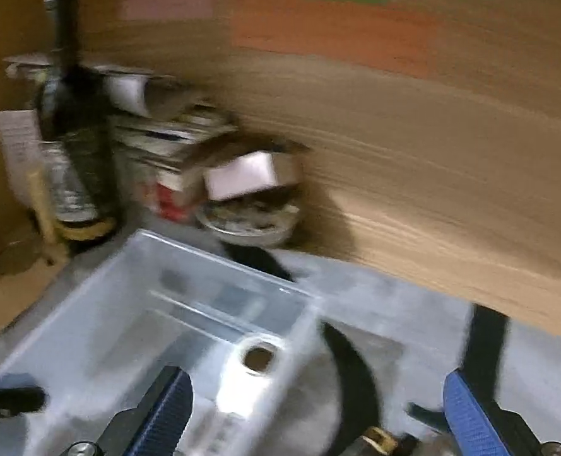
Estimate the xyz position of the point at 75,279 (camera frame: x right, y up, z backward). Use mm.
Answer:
(-208, -45, -353)

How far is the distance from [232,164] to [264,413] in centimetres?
23.6

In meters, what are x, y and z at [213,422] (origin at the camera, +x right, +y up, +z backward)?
(-0.046, -0.125, -0.230)

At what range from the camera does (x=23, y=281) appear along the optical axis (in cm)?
37.6

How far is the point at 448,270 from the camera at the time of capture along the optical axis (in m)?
0.399

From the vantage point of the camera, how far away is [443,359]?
29.7 centimetres

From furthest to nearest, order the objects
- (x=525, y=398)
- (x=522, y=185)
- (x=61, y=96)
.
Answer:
(x=522, y=185)
(x=61, y=96)
(x=525, y=398)

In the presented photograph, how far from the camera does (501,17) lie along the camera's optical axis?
0.855ft

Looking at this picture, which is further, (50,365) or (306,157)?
(306,157)

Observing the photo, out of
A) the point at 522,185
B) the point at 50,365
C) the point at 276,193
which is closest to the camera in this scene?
the point at 50,365

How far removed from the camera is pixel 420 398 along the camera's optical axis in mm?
267

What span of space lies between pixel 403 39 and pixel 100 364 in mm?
382

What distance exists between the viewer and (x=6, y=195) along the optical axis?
42.9 cm

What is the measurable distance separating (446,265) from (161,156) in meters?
0.318

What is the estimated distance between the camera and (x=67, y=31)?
0.887 feet

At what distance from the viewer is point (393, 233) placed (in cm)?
41.2

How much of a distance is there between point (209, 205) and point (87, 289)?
0.572 ft

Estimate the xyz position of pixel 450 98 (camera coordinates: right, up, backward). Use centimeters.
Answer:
(15.1, 12.3, -31.9)

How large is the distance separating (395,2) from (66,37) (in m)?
0.288

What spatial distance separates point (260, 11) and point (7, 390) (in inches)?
15.52

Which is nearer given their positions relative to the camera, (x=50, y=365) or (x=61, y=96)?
(x=50, y=365)

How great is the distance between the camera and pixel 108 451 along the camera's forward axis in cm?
7.0

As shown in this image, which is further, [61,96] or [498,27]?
[61,96]
